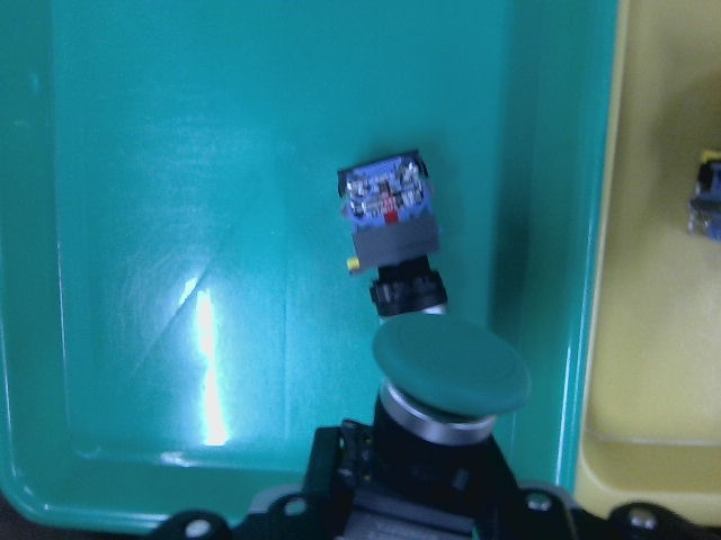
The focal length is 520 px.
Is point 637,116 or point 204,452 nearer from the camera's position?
point 637,116

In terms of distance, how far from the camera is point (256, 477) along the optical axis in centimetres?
24.4

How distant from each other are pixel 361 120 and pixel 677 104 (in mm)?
136

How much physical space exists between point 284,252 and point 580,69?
0.140 m

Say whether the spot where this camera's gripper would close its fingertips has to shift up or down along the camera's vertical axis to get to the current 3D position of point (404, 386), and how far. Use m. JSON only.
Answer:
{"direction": "up", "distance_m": 0.030}

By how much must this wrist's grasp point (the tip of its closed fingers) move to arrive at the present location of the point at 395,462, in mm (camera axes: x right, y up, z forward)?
(-4, 11, -34)

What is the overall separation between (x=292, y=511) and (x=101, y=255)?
0.561ft

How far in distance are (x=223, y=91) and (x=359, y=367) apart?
13.5 centimetres

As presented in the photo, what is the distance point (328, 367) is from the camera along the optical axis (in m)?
0.241

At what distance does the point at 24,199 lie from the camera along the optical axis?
0.726ft

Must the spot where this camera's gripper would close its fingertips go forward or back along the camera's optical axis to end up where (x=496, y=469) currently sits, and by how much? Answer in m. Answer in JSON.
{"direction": "back", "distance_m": 0.031}

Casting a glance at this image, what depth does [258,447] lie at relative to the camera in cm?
24.6

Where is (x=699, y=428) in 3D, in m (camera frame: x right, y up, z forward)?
(0.158, -0.075, 0.246)

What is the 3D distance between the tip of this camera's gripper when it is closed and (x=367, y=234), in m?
0.082

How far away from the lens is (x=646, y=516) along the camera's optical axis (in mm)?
101

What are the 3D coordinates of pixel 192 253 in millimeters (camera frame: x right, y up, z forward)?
(-76, 7, 235)

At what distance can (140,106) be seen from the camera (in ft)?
0.740

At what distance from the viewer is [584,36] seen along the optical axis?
193mm

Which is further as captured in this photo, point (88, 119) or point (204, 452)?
point (204, 452)

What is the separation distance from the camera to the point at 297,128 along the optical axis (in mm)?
226

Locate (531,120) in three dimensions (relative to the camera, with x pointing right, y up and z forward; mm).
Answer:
(71, 63, 222)

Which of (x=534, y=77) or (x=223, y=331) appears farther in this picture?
(x=223, y=331)

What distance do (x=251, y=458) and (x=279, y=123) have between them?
15.5cm

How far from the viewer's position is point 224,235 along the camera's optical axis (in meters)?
0.233

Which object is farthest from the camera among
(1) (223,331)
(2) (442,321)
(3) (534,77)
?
(1) (223,331)

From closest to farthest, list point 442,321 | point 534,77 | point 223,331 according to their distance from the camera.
point 442,321 < point 534,77 < point 223,331

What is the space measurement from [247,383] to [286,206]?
84 mm
